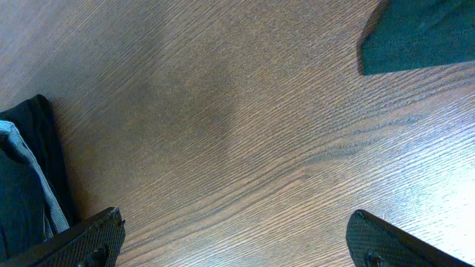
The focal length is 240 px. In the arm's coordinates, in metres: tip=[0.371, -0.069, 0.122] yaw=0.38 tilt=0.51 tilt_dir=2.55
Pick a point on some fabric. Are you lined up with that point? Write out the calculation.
Fabric: at (421, 37)
Where the gripper would land: (279, 168)
Offset right in the image ≈ 0.108 m
Offset up in the image ≈ 0.106 m
Image right, in the arm's axes = (cos(yaw), sin(yaw)) = (cos(0.38), sin(0.38)) = (0.929, 0.371)
Image up, in the arm's axes = (-sin(yaw), cos(yaw)) = (-0.371, 0.929)
Move = offset right × image right + offset up × image up = 0.108 × (0.929, 0.371) + 0.106 × (-0.371, 0.929) = (0.061, 0.139) m
New position = tip + move = (0.371, -0.069) + (0.061, 0.139) = (0.432, 0.070) m
Length of the move = √(0.061² + 0.139²) = 0.152 m
Lined up (within 0.02 m)? 0.152 ≥ 0.02, so no
